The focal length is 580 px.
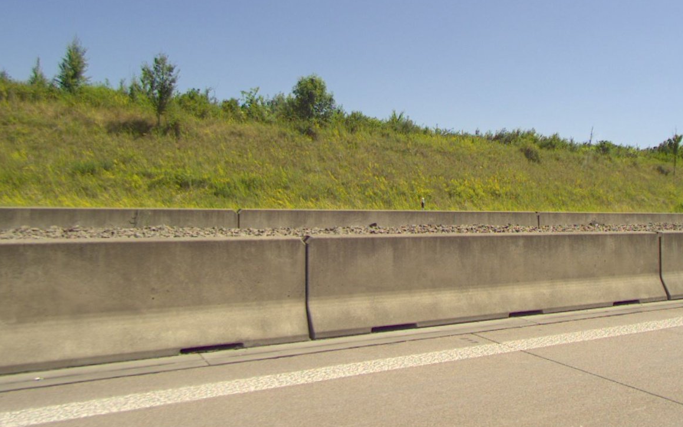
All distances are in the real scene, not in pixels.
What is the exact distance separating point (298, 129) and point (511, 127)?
42.8m

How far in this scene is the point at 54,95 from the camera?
31592 millimetres

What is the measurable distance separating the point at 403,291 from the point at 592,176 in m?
44.2

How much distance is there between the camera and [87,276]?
5.21 m

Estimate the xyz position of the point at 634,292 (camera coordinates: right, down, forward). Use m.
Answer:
(4.37, 1.13, 8.42)

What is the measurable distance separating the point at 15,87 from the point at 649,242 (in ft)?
104

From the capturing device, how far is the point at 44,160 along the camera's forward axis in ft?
88.5

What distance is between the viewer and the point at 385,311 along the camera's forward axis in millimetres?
6460

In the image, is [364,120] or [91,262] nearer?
[91,262]

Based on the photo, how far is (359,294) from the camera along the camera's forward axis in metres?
6.47

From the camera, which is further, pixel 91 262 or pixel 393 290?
pixel 393 290

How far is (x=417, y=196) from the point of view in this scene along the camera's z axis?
34.1 metres

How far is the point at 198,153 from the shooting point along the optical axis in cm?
3136

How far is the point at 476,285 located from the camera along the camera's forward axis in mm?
7170

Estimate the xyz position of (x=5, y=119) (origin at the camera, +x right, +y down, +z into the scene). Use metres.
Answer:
(-15.86, -4.31, 28.56)

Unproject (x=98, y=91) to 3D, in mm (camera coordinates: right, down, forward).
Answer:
(-13658, -6627, 33610)

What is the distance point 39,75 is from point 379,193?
20653 mm

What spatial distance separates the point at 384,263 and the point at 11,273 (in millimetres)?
3562

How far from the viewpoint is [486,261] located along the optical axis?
23.9 ft

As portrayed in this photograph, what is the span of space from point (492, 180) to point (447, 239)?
32.9m

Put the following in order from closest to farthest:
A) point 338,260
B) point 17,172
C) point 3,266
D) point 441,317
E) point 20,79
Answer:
point 3,266
point 338,260
point 441,317
point 17,172
point 20,79

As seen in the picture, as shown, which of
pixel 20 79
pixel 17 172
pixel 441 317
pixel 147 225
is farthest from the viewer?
pixel 20 79

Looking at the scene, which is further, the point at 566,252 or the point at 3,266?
the point at 566,252
